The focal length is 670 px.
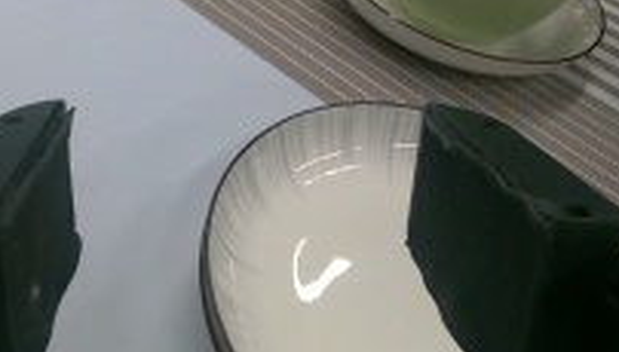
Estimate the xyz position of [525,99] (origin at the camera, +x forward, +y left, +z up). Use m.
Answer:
(0.409, -0.123, 0.045)

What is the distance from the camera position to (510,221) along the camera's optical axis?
0.282 ft

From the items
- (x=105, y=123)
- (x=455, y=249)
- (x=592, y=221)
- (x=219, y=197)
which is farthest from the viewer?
(x=105, y=123)

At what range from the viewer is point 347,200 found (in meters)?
0.294

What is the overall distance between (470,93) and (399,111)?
108mm

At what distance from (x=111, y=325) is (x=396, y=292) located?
113 mm

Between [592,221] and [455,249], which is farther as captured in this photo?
[455,249]

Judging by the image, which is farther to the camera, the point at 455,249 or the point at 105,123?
the point at 105,123

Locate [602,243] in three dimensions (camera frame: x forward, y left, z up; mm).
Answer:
(80, -32, -7)

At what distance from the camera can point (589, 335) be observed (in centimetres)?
8.5

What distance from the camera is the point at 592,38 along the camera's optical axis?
416 millimetres

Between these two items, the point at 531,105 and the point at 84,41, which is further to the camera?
the point at 531,105

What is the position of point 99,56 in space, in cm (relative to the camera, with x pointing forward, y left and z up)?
(33.3, 10.9, 6.2)

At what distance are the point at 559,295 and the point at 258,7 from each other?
13.55 inches

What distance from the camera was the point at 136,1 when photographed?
0.371 meters

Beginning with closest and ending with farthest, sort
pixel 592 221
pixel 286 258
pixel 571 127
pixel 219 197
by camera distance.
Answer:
pixel 592 221 → pixel 219 197 → pixel 286 258 → pixel 571 127

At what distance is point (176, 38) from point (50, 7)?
2.82 inches

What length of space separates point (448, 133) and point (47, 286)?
6.2 cm

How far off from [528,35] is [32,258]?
0.393 meters

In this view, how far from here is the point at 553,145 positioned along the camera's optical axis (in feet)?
1.274

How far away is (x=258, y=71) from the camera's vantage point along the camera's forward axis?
1.180 feet

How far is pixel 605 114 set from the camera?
1.386 feet

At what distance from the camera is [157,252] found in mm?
266
